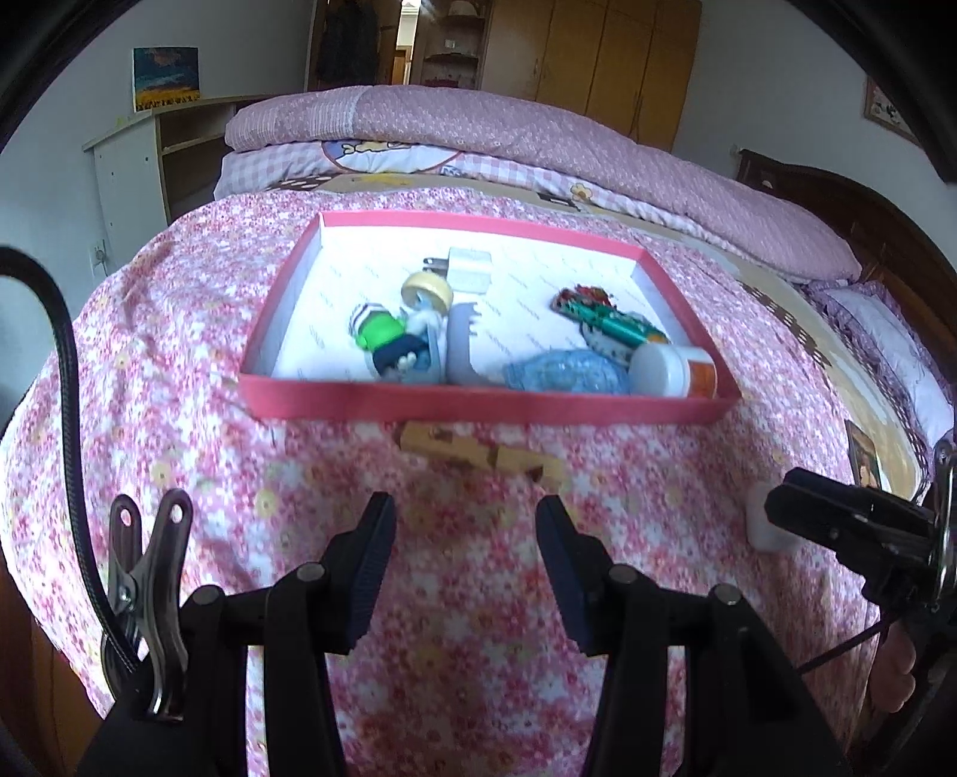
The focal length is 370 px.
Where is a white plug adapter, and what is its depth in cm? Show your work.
Pixel: (469, 271)
Edge pixels: (447, 269), (490, 273)
Size in pixels = sqrt((490 - 447)^2 + (273 - 269)^2) = 43 px
Real size ≈ 2.7 cm
Distance from the camera = focal length * real size / size in pixels = 370 * 2.7 / 43 = 23.2 cm
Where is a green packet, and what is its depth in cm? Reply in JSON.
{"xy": [616, 323], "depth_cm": 21.9}
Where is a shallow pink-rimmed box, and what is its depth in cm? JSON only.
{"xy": [479, 408], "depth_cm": 16.6}
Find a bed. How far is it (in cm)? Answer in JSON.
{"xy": [180, 370], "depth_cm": 17.2}
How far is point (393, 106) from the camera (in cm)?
51.5
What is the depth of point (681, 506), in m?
0.169
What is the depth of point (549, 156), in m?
0.585
